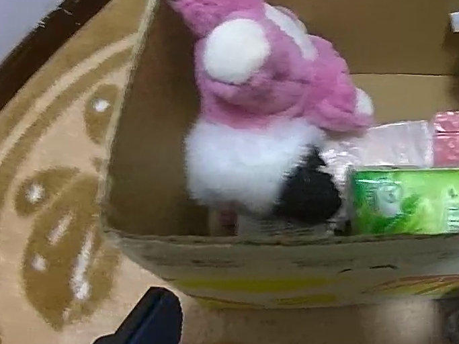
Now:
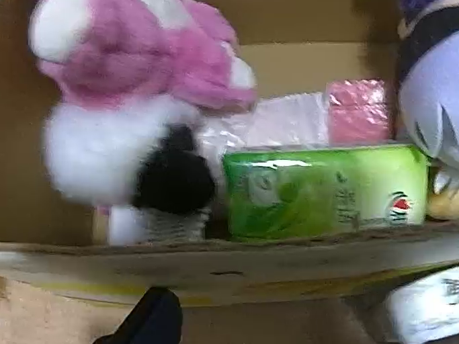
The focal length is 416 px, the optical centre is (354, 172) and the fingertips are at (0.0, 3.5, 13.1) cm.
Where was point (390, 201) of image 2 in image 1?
out of view
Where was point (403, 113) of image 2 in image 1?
out of view
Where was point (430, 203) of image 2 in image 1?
out of view
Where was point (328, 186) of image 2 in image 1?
[442, 200]
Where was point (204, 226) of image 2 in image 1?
[333, 233]
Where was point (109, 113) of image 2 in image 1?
[258, 132]
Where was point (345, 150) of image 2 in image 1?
[453, 170]
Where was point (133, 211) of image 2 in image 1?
[261, 220]
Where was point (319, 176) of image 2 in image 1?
[434, 192]
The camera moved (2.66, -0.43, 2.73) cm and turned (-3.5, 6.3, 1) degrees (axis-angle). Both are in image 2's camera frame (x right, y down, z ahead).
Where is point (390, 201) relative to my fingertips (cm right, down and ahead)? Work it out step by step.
In image 1: out of view, so can't triangulate
Estimated depth ~ 15.0 cm
Right of the camera = (x - centre x) * depth / focal length = (390 - 354) * 15.0 / 416 = 1.3 cm
Down from the camera = (y - centre y) * depth / focal length = (201 - 172) * 15.0 / 416 = 1.0 cm
Offset = (right, down, depth) - fingertips = (1.3, 1.0, 15.0) - (0.0, 3.5, 13.1) = (1.3, -2.5, 1.9) cm
Between the fingers? no
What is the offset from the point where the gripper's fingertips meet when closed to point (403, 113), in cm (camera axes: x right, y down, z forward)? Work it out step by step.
In image 1: out of view, so can't triangulate
Estimated depth ~ 15.1 cm
Right of the camera = (x - centre x) * depth / focal length = (403 - 354) * 15.1 / 416 = 1.8 cm
Down from the camera = (y - centre y) * depth / focal length = (113 - 172) * 15.1 / 416 = -2.1 cm
Offset = (right, down, depth) - fingertips = (1.8, -2.1, 15.1) - (0.0, 3.5, 13.1) = (1.8, -5.6, 2.0) cm
Between the fingers? no
